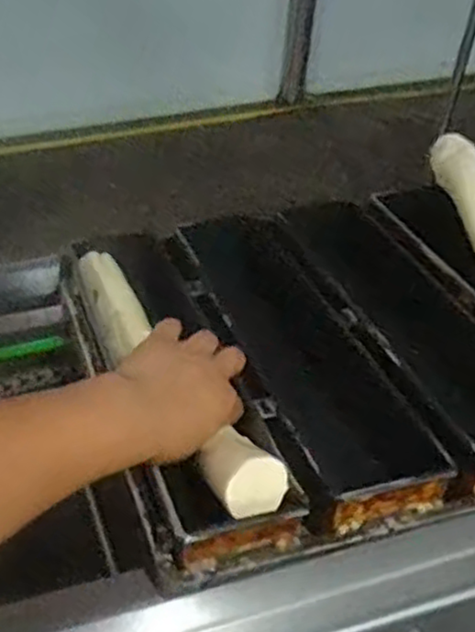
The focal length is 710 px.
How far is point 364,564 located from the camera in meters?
0.506

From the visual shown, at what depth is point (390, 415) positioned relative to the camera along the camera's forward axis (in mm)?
648

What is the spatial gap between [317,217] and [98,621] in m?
0.466

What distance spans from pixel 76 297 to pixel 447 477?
39.4 cm

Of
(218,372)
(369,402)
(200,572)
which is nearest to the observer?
(200,572)

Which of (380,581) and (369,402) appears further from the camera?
(369,402)

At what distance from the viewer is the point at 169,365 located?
45.9cm

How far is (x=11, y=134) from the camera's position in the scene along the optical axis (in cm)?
266.5

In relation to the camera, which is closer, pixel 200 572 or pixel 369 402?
pixel 200 572

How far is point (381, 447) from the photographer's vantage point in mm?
651

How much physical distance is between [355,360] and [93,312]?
0.806 ft

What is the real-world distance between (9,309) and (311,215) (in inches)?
13.10

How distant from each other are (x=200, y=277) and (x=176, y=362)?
229 millimetres

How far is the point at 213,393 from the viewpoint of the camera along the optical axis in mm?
473

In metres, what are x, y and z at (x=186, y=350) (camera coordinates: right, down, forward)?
(-0.035, 0.024, 0.489)

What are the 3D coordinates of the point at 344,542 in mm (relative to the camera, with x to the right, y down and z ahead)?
(74, 156, 481)

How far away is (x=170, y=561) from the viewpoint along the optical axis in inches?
17.94

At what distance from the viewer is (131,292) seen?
2.304 ft

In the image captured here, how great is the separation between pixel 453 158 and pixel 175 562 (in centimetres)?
57.3

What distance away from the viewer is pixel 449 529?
521 mm

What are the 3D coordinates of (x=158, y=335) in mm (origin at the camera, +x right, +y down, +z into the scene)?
(-55, 14, 497)

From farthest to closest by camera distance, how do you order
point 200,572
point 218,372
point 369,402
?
1. point 369,402
2. point 218,372
3. point 200,572
